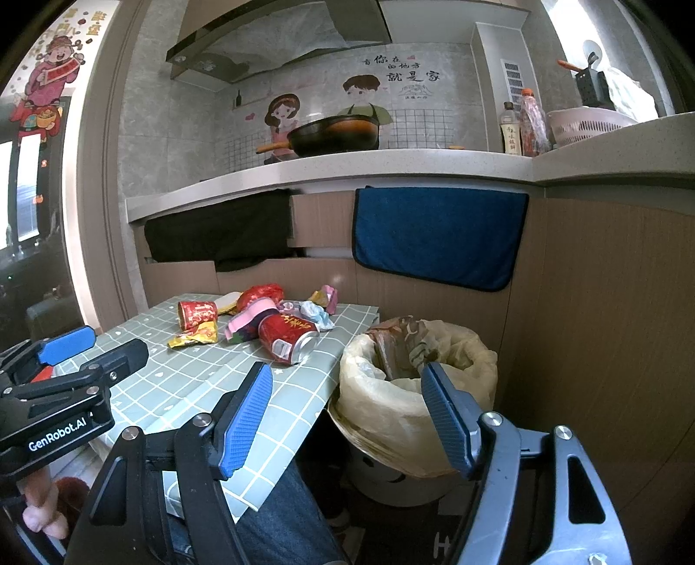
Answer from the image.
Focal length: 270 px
Need to know the nearer one: pixel (x=185, y=98) or pixel (x=268, y=373).
Answer:
Pixel (x=268, y=373), I think.
Depth reading at pixel (x=243, y=81) in mm?
Answer:
1012 mm from the camera.
Roughly how far is pixel (x=243, y=81) from pixel (x=185, y=98) in the actual scene in mm?
Answer:
324 mm or so.
Pixel (x=177, y=184) nearer to the lens than pixel (x=166, y=391)?
Answer:
Nope.
Give me the depth of pixel (x=210, y=249). Give it in mm.
Answer:
Pixel (x=210, y=249) sits about 703 mm away.
Under 500 mm from the camera, pixel (x=157, y=273)?
Answer:
Nope.
need distance pixel (x=157, y=273) to pixel (x=268, y=373)
Give it in mm.
Answer:
It's about 1006 mm.
